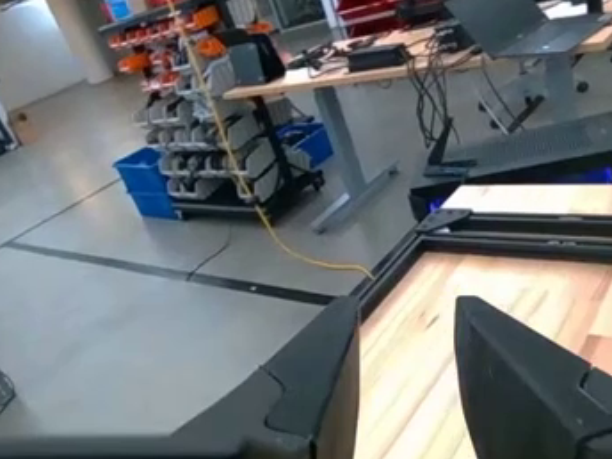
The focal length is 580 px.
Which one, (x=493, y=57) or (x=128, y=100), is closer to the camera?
(x=493, y=57)

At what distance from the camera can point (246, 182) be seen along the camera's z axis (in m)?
3.232

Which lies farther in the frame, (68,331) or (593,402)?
(68,331)

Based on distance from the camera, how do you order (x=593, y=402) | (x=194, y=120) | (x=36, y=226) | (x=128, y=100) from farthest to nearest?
(x=128, y=100)
(x=36, y=226)
(x=194, y=120)
(x=593, y=402)

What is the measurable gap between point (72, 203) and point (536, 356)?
5.404m

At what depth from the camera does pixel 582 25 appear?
6.041 ft

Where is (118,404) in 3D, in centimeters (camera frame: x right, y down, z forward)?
(-71.5, 67.4, 228.8)

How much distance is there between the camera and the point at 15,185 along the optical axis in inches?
231.85

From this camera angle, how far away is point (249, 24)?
3.010 m

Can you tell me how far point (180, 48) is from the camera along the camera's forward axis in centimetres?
309.1

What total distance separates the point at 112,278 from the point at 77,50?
3671 millimetres

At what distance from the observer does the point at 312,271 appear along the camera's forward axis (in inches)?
108.17

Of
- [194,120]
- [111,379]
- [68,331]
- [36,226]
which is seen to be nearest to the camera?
[111,379]

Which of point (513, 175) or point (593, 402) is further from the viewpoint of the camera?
point (513, 175)

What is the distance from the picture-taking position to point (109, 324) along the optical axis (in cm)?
292.1

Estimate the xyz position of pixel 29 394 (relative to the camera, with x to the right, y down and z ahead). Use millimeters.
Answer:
(-1178, 705, 2576)

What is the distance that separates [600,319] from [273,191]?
2888mm

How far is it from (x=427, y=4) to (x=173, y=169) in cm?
190.6

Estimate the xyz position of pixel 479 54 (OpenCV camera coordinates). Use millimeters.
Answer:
(605, -610, 1947)

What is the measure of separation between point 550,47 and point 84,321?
2.527m

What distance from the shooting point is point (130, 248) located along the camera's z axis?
149.66 inches

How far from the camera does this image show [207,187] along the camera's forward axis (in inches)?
142.25

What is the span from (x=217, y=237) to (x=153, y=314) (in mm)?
748
